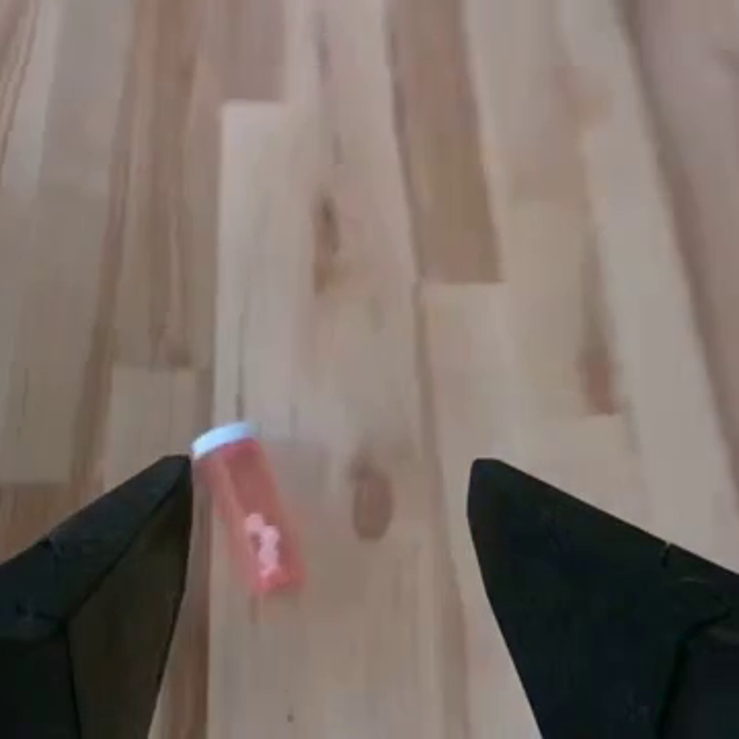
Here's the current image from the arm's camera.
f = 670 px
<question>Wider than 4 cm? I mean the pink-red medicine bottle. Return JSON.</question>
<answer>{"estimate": false}</answer>
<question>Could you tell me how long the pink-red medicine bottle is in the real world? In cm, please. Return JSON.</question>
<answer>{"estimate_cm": 6.6}</answer>
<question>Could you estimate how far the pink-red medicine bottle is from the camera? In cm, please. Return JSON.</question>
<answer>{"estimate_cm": 26.6}</answer>
